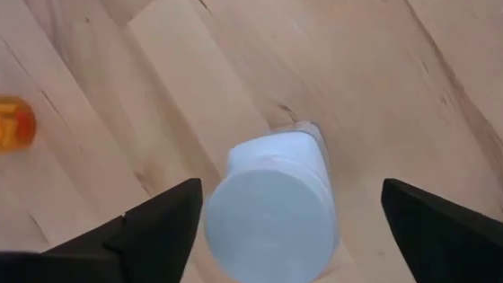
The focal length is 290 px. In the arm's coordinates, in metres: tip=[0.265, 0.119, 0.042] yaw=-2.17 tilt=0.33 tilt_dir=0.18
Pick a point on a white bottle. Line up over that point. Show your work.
White bottle: at (272, 211)
Where the gripper would land: (296, 189)
Offset right in the picture: about -0.003 m
Offset up in the picture: about 0.001 m
Picture right, in the arm's axes = (cos(yaw), sin(yaw)) = (cos(-2.17), sin(-2.17)) = (-0.564, -0.826)
Picture up, in the arm's axes = (-sin(yaw), cos(yaw)) = (0.826, -0.564)
Move = offset right * picture right + offset up * picture up = -0.003 * (-0.564, -0.826) + 0.001 * (0.826, -0.564) = (0.003, 0.002) m
Goal = tip + move = (0.265, 0.119) + (0.003, 0.002) = (0.268, 0.121) m
Length of the move = sqrt(0.003^2 + 0.002^2) = 0.004 m
Already lined up (within 0.02 m)? 0.004 < 0.02, so yes
